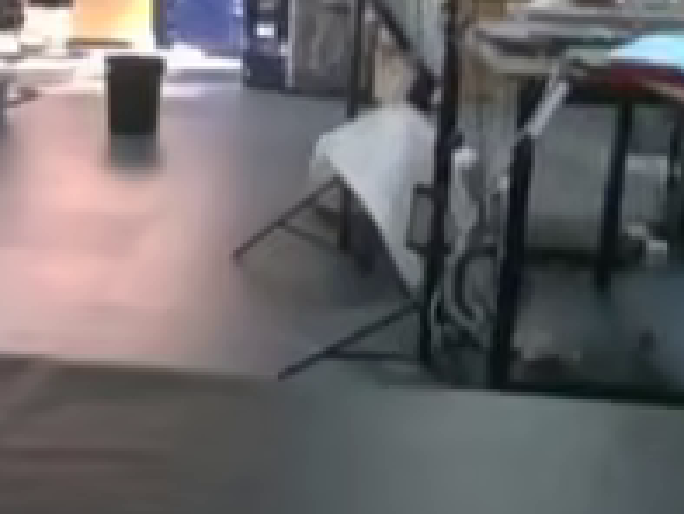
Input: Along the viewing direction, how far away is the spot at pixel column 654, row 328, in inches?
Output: 124.2in
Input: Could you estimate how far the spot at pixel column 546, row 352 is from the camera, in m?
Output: 2.918m
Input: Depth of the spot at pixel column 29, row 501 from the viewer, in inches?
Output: 19.5in
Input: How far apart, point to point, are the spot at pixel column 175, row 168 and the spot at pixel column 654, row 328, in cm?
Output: 211.1cm
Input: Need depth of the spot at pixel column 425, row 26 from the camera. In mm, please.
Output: 3842mm
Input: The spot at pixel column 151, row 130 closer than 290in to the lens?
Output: yes
